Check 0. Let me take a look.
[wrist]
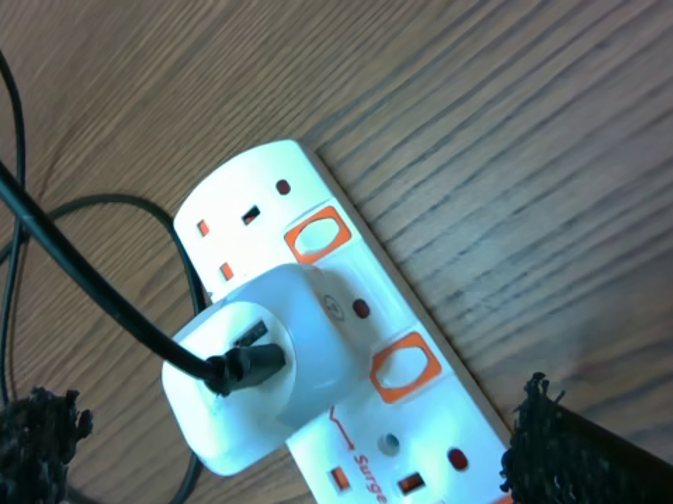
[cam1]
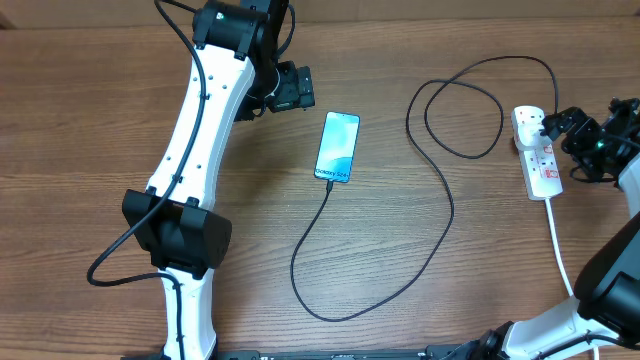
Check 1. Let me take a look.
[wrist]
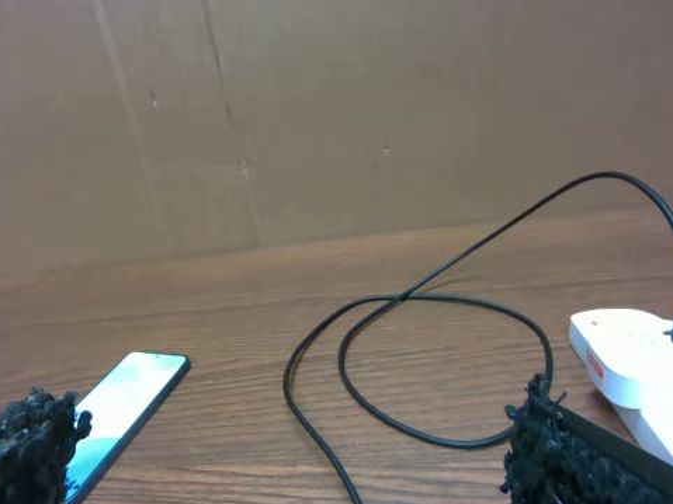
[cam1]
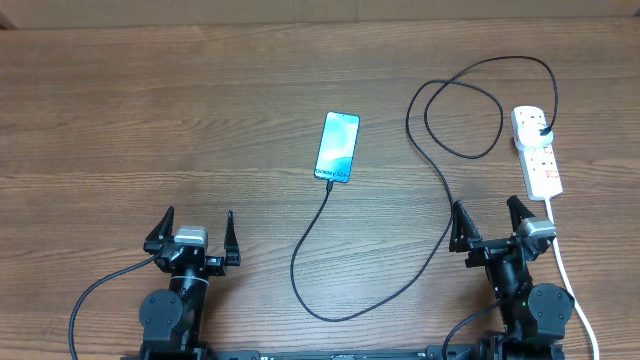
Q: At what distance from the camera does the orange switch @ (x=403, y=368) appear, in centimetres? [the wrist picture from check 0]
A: 15.0 cm
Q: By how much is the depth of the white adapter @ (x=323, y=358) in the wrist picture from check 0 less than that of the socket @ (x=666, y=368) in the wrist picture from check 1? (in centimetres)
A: 13.4 cm
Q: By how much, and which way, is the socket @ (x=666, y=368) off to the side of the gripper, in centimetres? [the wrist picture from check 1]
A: right by 21.3 cm
